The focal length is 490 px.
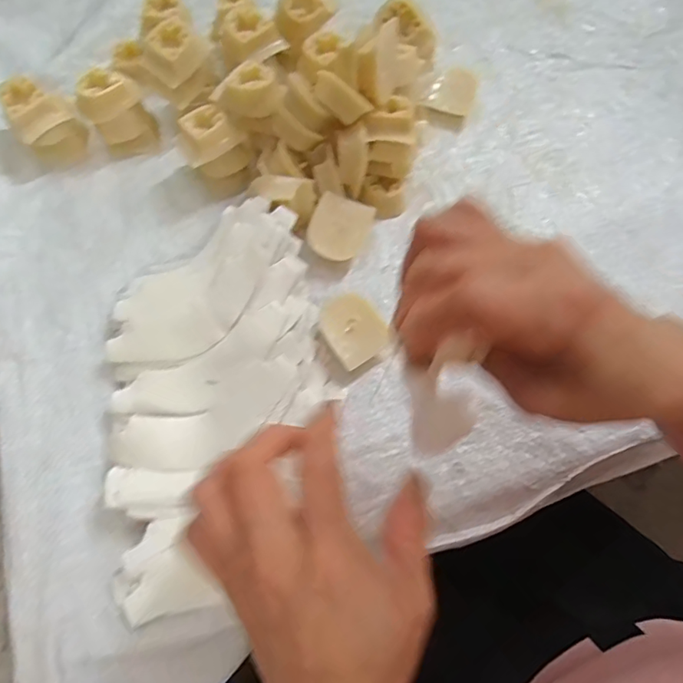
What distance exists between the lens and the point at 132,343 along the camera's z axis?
31.3 cm

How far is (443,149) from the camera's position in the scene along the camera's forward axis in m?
0.406

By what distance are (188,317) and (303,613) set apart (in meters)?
0.187

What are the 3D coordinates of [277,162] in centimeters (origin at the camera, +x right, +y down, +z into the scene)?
(-4.4, -12.2, 33.6)

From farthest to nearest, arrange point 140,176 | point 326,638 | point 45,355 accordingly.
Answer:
point 140,176 → point 45,355 → point 326,638

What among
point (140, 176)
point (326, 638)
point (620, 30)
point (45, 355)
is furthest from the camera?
point (620, 30)

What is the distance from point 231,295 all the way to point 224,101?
0.481ft

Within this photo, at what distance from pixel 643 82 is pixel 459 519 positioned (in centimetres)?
42.5

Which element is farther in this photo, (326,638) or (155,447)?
(155,447)

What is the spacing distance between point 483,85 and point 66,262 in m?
0.368

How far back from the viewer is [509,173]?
40.1 centimetres

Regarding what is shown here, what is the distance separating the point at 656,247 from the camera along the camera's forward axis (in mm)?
378

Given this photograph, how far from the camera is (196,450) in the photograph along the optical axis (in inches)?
11.29

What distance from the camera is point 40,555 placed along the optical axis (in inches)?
10.61

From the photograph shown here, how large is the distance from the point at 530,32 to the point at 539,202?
0.196 meters

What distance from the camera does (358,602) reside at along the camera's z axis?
18.4cm

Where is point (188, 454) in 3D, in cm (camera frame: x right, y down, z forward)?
(-8.8, 6.5, 28.5)

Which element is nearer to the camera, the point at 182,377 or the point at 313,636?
the point at 313,636

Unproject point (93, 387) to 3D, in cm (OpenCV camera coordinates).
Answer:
(-15.8, 3.0, 31.5)

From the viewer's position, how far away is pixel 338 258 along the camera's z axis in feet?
1.149

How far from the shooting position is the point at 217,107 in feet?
1.143

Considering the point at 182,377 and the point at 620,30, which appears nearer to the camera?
the point at 182,377

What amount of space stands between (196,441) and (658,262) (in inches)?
13.98
